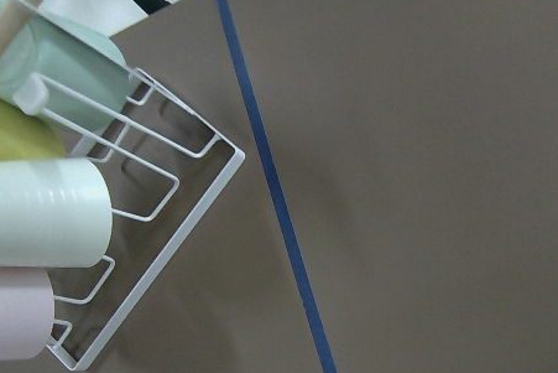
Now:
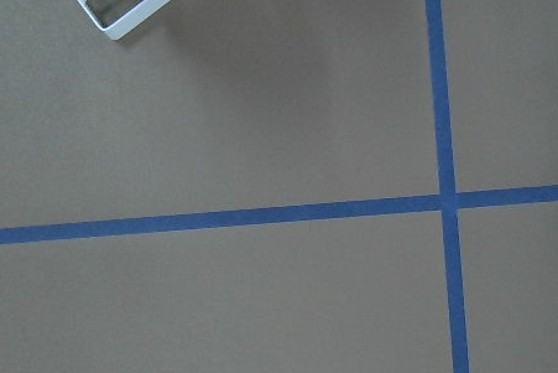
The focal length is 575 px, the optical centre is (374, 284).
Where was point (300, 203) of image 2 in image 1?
out of view
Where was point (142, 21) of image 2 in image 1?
[100, 350]
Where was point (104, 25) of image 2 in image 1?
[75, 361]
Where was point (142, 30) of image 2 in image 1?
[101, 357]
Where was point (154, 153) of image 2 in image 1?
out of view
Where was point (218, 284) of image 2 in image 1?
out of view
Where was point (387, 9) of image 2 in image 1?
[269, 294]
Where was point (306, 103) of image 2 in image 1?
out of view
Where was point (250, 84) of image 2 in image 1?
out of view
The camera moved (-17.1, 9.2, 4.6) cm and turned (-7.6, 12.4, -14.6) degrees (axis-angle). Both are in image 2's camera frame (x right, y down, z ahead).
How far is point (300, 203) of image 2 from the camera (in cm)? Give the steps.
Match in image 1: out of view, so can't triangulate
Estimated depth: about 36.2 cm
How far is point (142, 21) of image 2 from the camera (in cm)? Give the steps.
Match in image 1: (100, 350)
Lens distortion: small
Corrected for the turn = (100, 350) rotated by (7.6, -12.4, 14.6) degrees = (-72, 179)
Shift in x = -72 - 142 = -214 px
Pixels from centre = -72 - 374 = -446 px
Depth = (focal length * move right - pixels from centre * move ahead) / shift = (575 * (-17.1) - (-446) * 4.6) / (-214) = (-9832.5 - (-2051.6)) / (-214) = -7780.9 / (-214) = 36.4 cm
